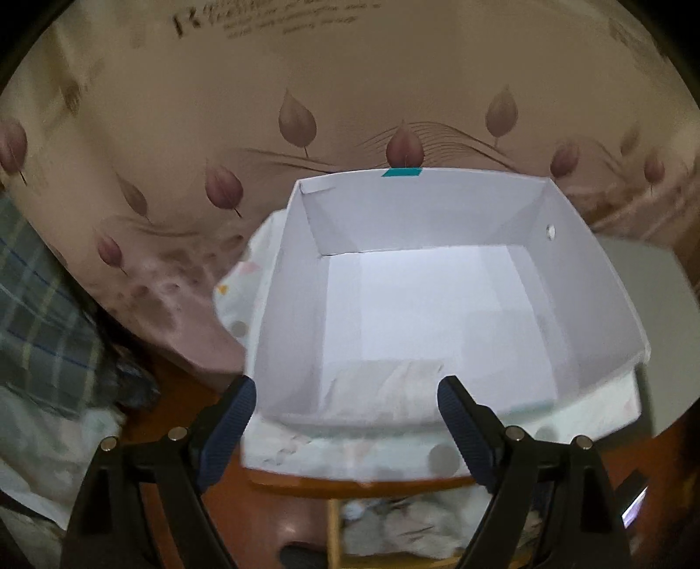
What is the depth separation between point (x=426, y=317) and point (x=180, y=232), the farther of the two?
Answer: 4.9 in
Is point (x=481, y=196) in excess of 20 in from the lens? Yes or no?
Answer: No
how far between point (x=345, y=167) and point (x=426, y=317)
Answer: 10.4 in
